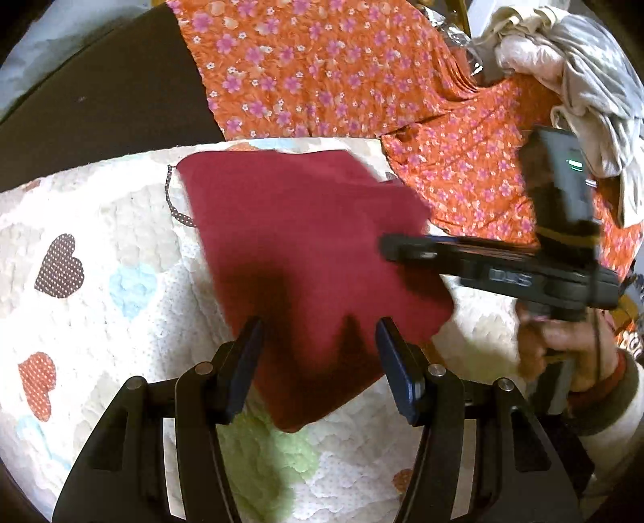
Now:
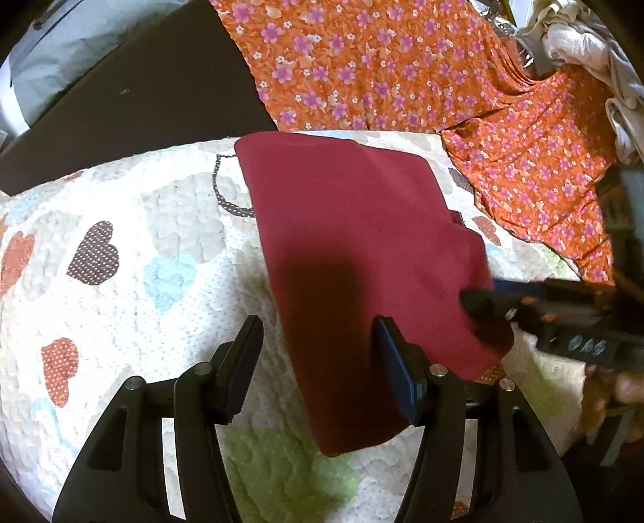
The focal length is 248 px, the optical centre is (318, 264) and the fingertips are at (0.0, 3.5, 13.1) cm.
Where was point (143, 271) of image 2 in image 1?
[108, 282]
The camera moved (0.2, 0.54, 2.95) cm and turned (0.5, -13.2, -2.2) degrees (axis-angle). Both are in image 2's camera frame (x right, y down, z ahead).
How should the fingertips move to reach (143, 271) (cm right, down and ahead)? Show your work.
Same point in image 1: (108, 282)
Lens distortion: too large to triangulate
Depth ≈ 17.8 cm
Right of the camera ≈ -15.4 cm
Down from the camera ≈ 0.6 cm
Offset = (right, down, depth) − fingertips = (-15.4, 0.6, 17.8) − (0.0, 3.5, 13.1) = (-15.4, -2.9, 4.7) cm
Between the fingers? no
